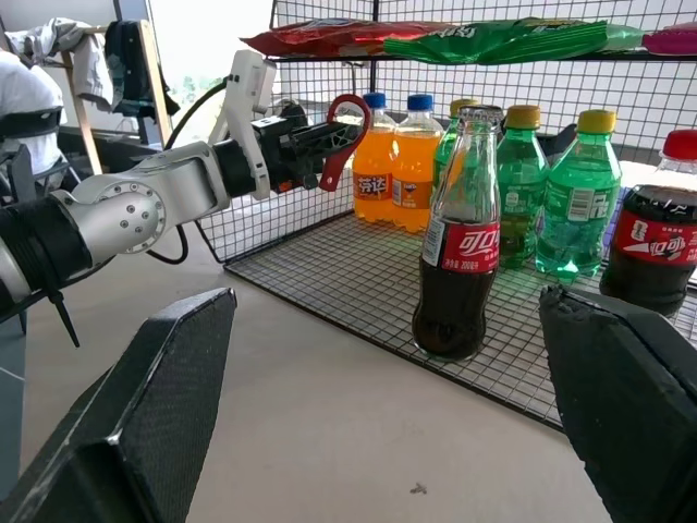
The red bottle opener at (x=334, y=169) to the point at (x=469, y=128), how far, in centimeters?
15.5 centimetres.

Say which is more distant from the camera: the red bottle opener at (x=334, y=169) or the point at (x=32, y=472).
The red bottle opener at (x=334, y=169).

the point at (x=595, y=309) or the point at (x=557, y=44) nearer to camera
The point at (x=595, y=309).

